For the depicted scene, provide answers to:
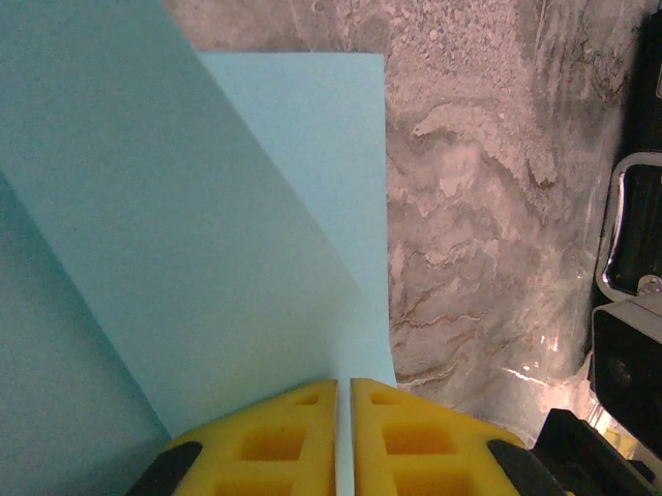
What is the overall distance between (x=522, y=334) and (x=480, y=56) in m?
0.136

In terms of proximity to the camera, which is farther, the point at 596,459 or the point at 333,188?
the point at 596,459

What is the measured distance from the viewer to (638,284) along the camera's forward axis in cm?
27.7

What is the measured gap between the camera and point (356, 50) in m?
0.082

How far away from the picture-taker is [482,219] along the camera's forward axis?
139 mm

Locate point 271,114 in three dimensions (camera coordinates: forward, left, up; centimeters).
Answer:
(6.9, 1.1, 2.3)

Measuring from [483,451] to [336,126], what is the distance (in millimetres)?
63

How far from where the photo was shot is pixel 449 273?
5.10 inches

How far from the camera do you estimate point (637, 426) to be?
0.134 meters

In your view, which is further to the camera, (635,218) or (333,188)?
(635,218)

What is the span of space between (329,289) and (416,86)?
5.4 cm

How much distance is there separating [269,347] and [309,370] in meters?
0.014

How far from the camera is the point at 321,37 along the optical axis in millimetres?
75

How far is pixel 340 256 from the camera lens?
8.9cm

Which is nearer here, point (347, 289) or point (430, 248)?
point (347, 289)

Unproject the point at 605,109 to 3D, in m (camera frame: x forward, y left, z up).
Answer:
(0.229, -0.154, 0.080)

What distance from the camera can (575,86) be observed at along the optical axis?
18.4 cm

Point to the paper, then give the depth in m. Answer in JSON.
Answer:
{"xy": [207, 207], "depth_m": 0.064}
